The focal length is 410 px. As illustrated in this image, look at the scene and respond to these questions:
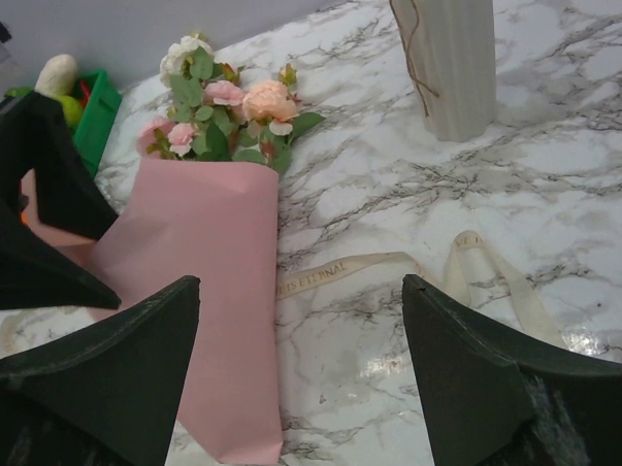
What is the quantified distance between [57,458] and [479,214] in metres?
0.415

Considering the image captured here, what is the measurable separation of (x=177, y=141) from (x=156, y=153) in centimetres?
6.1

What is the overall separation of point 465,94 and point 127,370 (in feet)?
1.305

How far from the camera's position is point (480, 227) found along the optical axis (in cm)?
41.2

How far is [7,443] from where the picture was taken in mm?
60

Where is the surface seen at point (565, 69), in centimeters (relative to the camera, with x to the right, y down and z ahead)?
(28.6, -18.3, 44.5)

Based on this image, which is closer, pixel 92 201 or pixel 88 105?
pixel 92 201

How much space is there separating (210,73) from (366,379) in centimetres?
48.7

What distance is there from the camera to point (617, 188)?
1.229 ft

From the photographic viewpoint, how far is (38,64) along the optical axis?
29.85 inches

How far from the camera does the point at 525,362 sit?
0.068m

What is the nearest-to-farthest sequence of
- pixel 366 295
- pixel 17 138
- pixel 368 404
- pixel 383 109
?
pixel 17 138 < pixel 368 404 < pixel 366 295 < pixel 383 109

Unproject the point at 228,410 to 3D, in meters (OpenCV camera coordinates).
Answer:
(-0.081, 0.174, 0.396)

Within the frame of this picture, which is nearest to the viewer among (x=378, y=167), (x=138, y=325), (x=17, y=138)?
(x=138, y=325)

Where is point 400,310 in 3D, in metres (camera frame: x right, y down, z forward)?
(0.091, 0.079, 0.411)

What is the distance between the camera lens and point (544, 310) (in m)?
0.359

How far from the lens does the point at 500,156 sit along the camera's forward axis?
17.08 inches

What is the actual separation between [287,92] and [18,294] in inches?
16.13

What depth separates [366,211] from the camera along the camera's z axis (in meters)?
0.473

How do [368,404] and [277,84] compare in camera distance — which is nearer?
[368,404]

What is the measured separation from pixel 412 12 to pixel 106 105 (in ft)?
2.089

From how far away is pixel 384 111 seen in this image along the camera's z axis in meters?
0.523

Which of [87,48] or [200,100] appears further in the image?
[87,48]
